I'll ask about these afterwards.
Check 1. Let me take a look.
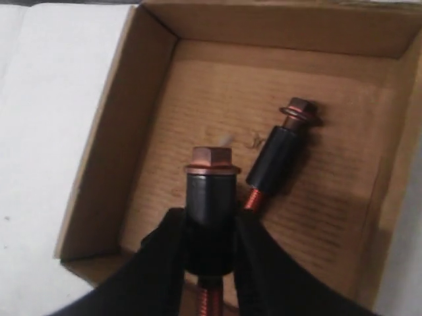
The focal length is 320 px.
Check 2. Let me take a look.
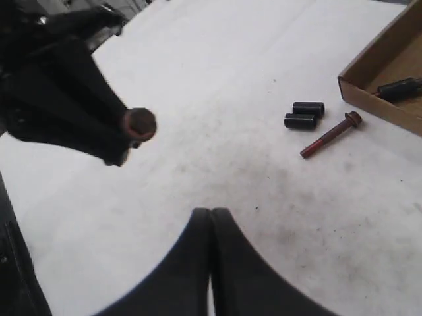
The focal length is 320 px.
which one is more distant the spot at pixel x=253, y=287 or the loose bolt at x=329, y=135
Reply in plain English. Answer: Of the spot at pixel x=253, y=287 and the loose bolt at x=329, y=135, the camera is farther from the loose bolt at x=329, y=135.
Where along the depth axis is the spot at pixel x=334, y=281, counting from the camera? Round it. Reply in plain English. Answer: The distance from the camera to the spot at pixel x=334, y=281 is 28 centimetres.
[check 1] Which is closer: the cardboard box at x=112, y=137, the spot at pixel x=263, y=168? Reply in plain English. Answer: In the comparison between the cardboard box at x=112, y=137 and the spot at pixel x=263, y=168, the closer to the camera is the spot at pixel x=263, y=168.
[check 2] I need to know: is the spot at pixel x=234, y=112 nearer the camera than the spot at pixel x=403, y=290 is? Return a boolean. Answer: false
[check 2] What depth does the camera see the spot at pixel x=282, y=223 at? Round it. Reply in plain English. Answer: From the look of it, the spot at pixel x=282, y=223 is 33 centimetres from the camera.
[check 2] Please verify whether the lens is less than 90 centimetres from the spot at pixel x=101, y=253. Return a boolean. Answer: true
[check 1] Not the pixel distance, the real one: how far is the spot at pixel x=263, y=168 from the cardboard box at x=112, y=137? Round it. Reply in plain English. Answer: From the spot at pixel x=263, y=168 to the cardboard box at x=112, y=137 it is 9 centimetres.
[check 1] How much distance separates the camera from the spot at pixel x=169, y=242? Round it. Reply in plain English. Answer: From the look of it, the spot at pixel x=169, y=242 is 9 centimetres from the camera.
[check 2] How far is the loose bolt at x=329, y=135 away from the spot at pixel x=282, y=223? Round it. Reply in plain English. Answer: From the loose bolt at x=329, y=135 to the spot at pixel x=282, y=223 it is 11 centimetres.
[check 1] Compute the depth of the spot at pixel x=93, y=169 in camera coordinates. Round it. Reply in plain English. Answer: The camera is separated from the spot at pixel x=93, y=169 by 19 centimetres.
